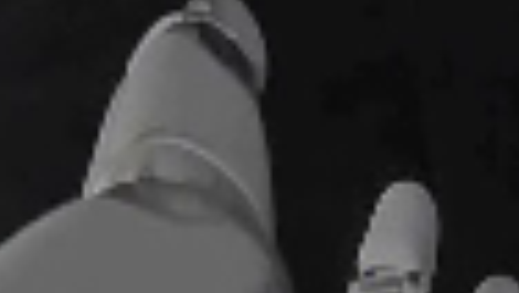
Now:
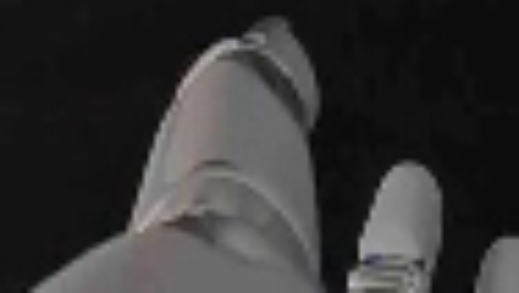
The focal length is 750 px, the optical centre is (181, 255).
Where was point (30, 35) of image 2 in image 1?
[78, 14]
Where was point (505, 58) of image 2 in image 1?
out of view
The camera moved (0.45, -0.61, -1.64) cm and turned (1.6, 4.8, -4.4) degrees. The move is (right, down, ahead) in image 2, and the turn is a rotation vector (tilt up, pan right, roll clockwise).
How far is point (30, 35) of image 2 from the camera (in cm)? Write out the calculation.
In image 1: (78, 14)
Lens distortion: too large to triangulate
Depth ≈ 100.3 cm
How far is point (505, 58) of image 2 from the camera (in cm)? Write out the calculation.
In image 1: out of view, so can't triangulate
Depth ≈ 60.0 cm
